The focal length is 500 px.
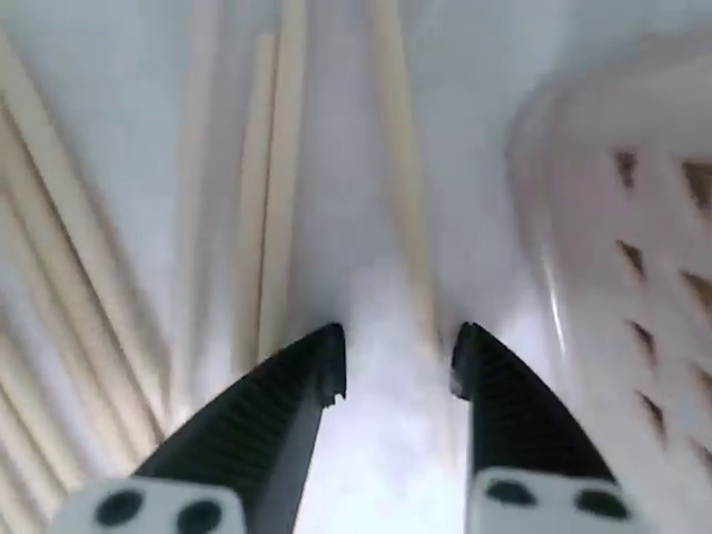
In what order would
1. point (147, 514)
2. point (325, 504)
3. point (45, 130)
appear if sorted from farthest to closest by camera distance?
point (325, 504), point (45, 130), point (147, 514)

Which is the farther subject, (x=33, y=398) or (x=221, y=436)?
(x=33, y=398)

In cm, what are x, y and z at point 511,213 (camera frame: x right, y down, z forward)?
(4.7, -1.4, 14.9)

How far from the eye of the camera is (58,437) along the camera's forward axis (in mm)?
145

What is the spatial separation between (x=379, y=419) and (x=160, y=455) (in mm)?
87

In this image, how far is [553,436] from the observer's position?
0.294 ft

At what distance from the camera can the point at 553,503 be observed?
0.242ft

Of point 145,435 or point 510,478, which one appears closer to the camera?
point 510,478

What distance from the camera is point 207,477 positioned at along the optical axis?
0.083 metres

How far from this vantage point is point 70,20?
118 mm

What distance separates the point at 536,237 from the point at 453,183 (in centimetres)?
3.2

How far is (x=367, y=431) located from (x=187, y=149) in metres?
0.101

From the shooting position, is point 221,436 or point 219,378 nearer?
point 221,436

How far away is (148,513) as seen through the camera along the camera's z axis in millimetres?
72

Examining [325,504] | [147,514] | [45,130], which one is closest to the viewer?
[147,514]

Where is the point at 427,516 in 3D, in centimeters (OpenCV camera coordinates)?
(2.7, 9.0, 17.6)

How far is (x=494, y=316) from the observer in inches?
6.21

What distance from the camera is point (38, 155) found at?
0.403ft

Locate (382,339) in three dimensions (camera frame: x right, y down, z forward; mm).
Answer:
(10, 25, 154)

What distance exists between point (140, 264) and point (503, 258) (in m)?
0.104

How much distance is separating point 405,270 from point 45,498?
0.413 feet

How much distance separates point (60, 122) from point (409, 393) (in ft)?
0.405

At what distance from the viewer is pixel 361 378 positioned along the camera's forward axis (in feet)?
0.514
